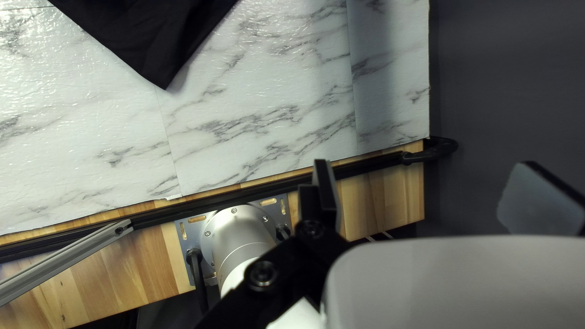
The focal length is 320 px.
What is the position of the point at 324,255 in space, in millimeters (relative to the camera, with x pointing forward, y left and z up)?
(95, -12, -26)

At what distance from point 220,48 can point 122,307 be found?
0.43 m

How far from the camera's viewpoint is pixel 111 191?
0.46 metres

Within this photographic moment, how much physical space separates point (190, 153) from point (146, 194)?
0.293 feet

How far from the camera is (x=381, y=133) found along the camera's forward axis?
0.57m

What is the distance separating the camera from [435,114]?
646 mm

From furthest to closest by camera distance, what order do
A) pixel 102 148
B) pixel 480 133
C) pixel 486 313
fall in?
1. pixel 480 133
2. pixel 102 148
3. pixel 486 313

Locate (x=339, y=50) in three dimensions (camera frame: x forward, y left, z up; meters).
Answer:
(0.515, -0.090, 0.187)

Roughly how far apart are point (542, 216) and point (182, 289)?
1.730 feet

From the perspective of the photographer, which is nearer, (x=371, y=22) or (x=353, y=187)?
(x=371, y=22)

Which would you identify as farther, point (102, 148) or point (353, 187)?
point (353, 187)

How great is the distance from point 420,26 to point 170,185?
0.49 m

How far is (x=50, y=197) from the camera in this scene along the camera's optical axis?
17.26 inches

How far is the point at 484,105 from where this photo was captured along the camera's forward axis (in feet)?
1.80

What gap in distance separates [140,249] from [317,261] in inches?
18.75

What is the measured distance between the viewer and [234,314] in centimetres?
8.7

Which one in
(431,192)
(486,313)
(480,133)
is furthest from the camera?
(431,192)

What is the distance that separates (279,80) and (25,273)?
0.40 m

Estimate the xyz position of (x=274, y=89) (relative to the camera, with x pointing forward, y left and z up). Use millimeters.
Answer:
(498, 13, 119)

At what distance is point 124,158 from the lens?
455mm

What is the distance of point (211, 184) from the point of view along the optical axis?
0.50m

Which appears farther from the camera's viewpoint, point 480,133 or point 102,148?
point 480,133

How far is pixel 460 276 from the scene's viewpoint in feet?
0.23
